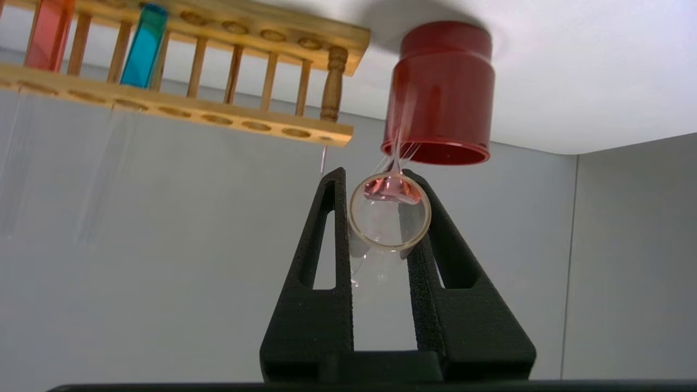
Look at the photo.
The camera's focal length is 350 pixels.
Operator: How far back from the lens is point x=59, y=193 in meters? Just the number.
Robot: 0.401
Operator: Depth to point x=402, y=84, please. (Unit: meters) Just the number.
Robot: 0.254
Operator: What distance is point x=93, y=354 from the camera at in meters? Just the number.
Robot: 0.401
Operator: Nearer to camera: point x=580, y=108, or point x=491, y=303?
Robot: point x=491, y=303
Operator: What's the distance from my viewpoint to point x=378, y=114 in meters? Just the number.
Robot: 0.468
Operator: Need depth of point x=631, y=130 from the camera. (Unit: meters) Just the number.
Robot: 0.406
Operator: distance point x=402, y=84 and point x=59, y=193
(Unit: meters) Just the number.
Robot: 0.406
